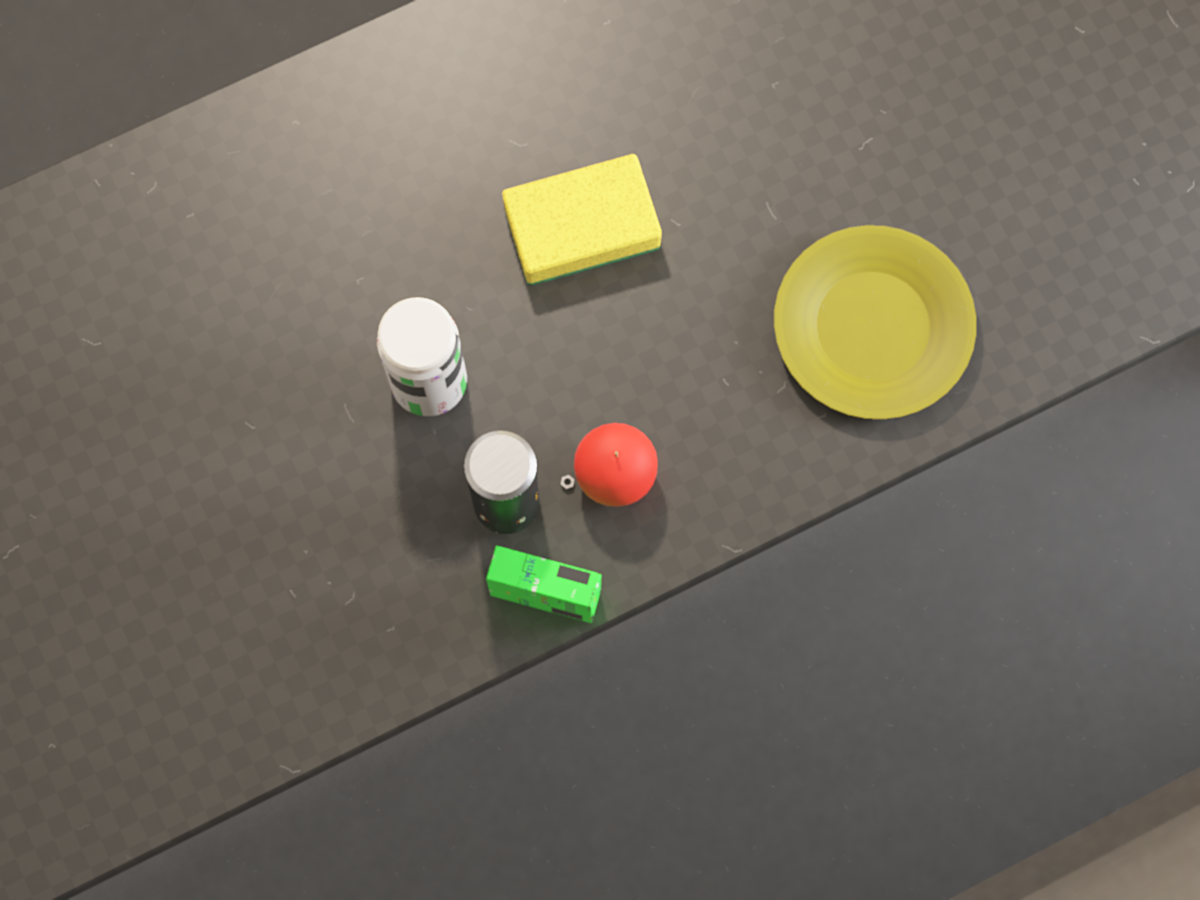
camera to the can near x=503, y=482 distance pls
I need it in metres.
~1.53m
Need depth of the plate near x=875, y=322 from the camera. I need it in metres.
~1.69m
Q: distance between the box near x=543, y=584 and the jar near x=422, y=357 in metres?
~0.20m
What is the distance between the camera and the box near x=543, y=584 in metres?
~1.57m
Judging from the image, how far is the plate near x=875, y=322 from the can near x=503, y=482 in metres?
~0.37m
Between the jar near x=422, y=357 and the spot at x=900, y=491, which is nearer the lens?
the jar near x=422, y=357
